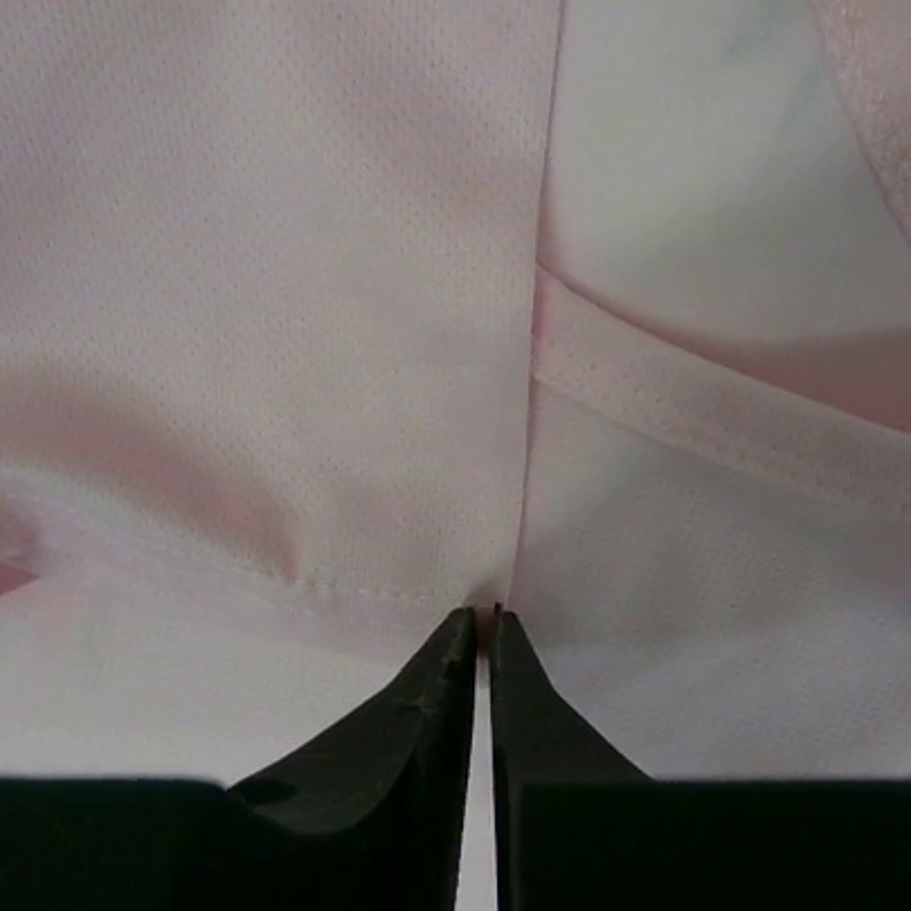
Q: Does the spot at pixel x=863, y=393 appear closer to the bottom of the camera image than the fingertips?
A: no
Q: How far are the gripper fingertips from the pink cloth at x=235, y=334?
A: 6 cm
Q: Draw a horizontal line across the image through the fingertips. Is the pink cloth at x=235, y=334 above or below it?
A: above
